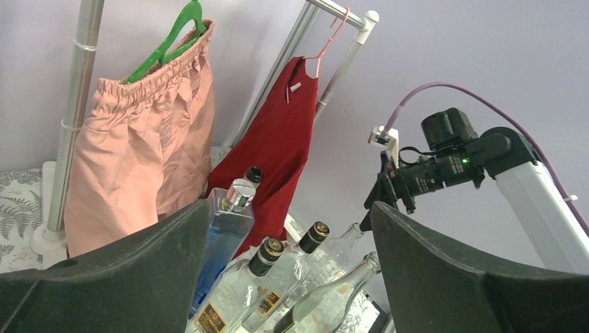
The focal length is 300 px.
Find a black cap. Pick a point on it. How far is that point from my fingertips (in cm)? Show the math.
Where the fingertips would meet: pixel (291, 207), depth ≈ 14.9 cm
Black cap: pixel (317, 232), depth ≈ 46.9 cm
Ahead = object depth − fingertip depth = 46.9 − 14.9 = 32.0 cm
Right of the fingertips ≈ 3.6 cm
Down from the fingertips ≈ 8.0 cm
Total distance = √(ahead² + right² + down²) = √(32.0² + 3.6² + 8.0²) = 33.2 cm
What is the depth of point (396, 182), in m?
0.501
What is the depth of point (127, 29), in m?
0.556
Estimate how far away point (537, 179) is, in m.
0.394
